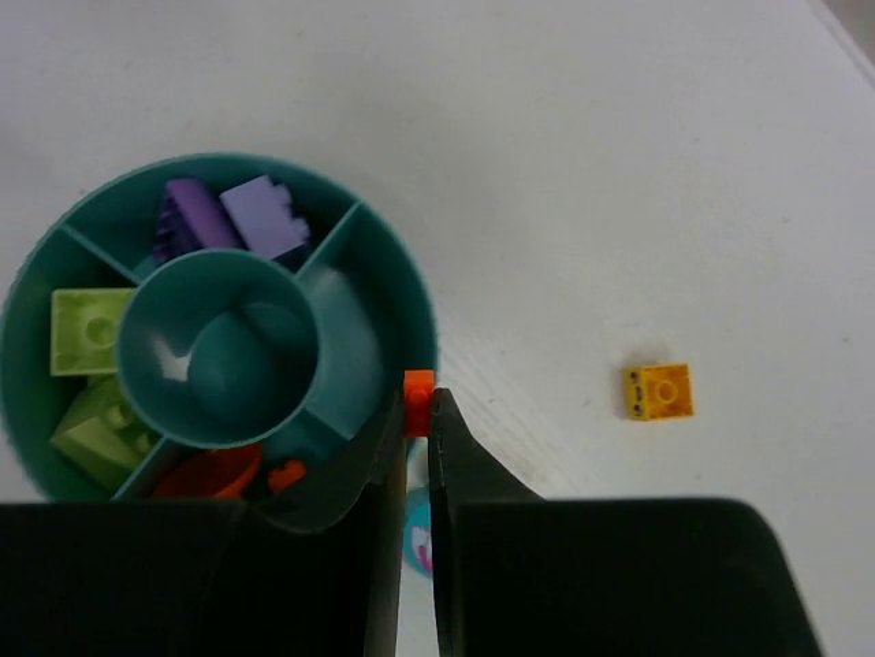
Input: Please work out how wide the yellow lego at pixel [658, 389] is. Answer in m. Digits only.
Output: 0.037
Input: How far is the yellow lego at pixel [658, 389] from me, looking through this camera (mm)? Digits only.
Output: 314
